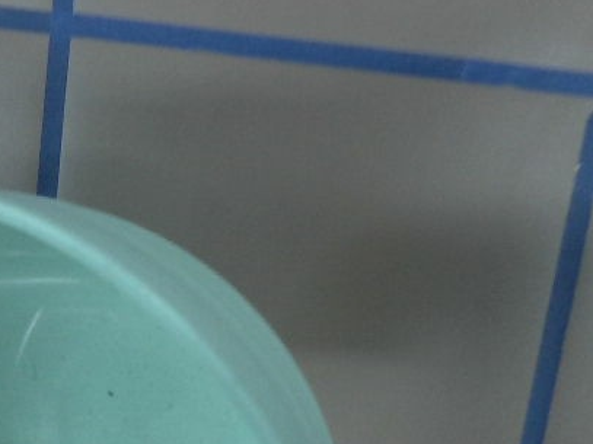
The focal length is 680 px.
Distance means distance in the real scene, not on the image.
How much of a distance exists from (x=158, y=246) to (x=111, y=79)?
14.1 centimetres

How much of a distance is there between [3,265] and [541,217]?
0.703 feet

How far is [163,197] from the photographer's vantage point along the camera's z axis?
0.30 m

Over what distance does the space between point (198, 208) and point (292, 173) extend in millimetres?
45

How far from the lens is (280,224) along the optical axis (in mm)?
301

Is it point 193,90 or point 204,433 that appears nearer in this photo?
point 204,433

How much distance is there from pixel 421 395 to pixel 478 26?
0.528 feet

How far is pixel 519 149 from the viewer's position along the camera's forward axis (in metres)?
0.29

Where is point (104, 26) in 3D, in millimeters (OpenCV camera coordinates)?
(-85, -86, 300)

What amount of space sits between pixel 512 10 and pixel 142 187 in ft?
0.57

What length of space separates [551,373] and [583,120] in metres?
0.11

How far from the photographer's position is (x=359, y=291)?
0.986ft

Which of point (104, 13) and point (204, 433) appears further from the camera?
point (104, 13)

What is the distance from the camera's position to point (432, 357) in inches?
11.82

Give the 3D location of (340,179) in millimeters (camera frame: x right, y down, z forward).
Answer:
(19, -18, 297)

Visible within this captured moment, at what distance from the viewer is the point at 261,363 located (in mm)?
165

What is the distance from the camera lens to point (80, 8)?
0.985ft

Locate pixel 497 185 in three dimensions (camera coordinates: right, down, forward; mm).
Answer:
(85, -15, 292)

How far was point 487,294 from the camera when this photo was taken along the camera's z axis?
29.6 cm

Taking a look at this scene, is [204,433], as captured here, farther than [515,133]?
No

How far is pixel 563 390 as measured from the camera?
297mm
